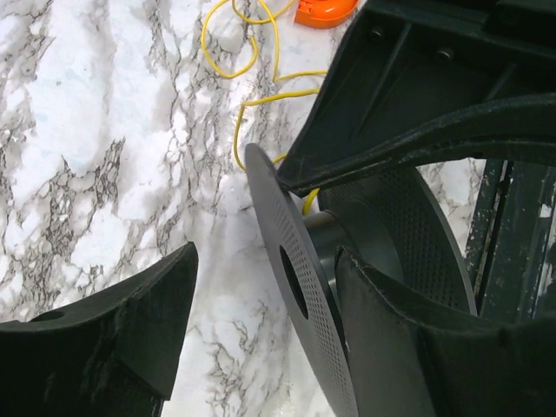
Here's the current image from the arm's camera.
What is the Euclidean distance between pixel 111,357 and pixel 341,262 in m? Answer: 0.090 m.
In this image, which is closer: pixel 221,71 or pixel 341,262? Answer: Pixel 341,262.
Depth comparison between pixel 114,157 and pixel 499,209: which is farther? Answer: Pixel 499,209.
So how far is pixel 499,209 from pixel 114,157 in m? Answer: 0.421 m.
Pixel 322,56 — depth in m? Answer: 0.372 m.
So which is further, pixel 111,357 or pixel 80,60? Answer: Pixel 80,60.
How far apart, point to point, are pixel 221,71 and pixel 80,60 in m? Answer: 0.138 m.
